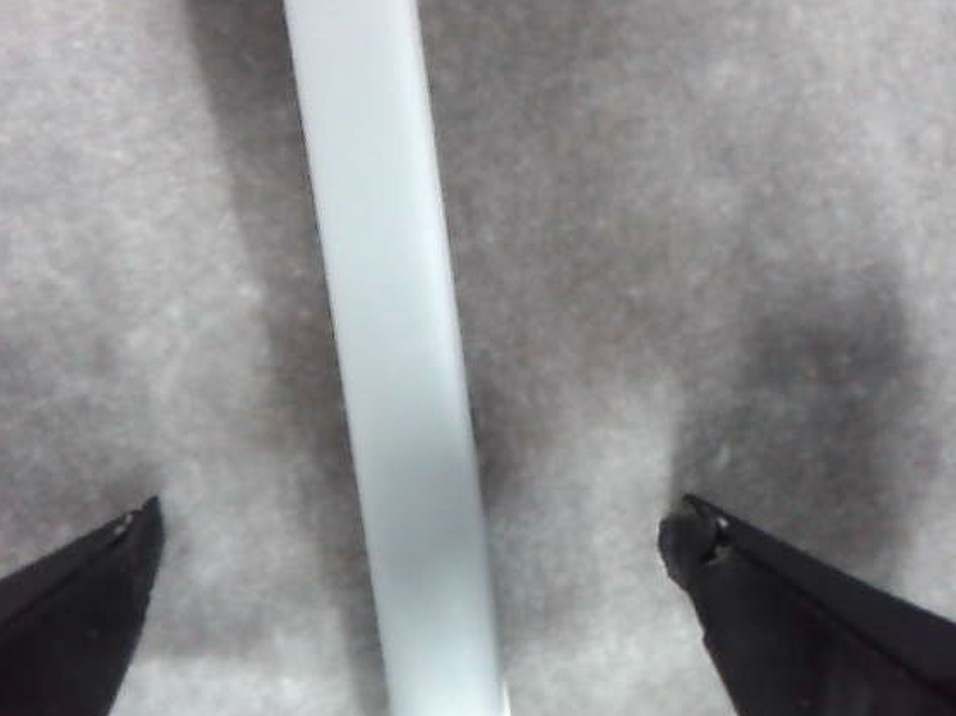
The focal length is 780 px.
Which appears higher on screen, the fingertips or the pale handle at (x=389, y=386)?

The pale handle at (x=389, y=386).

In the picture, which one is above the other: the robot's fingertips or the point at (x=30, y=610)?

The robot's fingertips.

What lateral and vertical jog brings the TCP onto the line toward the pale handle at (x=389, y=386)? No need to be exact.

5 mm left, 27 mm up.

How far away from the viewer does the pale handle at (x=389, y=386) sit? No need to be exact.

121 mm.

